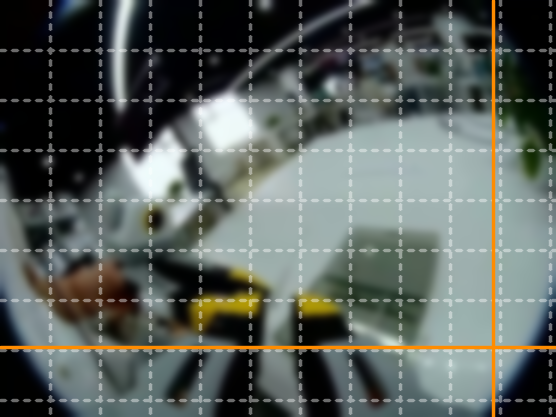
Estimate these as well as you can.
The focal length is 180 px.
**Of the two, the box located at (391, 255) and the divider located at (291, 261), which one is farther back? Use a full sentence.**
Of the two, the box located at (391, 255) and the divider located at (291, 261), the farther is the divider.

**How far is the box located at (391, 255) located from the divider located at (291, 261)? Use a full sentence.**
The distance from the box located at (391, 255) to the divider located at (291, 261) is 0.206 metres.

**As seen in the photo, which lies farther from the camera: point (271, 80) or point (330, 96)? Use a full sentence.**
Between point (271, 80) and point (330, 96), the one lying at greater depth is point (271, 80).

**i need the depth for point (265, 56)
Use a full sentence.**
The estimated depth of point (265, 56) from the camera is 3.444 metres.

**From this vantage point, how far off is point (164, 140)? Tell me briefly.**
Looking through the camera, point (164, 140) is about 3.864 metres away.

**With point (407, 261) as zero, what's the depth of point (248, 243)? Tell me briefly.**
Depth-wise, point (248, 243) exceeds point (407, 261) by 0.314 metres.

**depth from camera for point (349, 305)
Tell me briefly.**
The camera sees point (349, 305) at a depth of 0.233 metres.

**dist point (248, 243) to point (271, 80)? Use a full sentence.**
Measured in 3D, the distance from point (248, 243) to point (271, 80) is 6.898 metres.

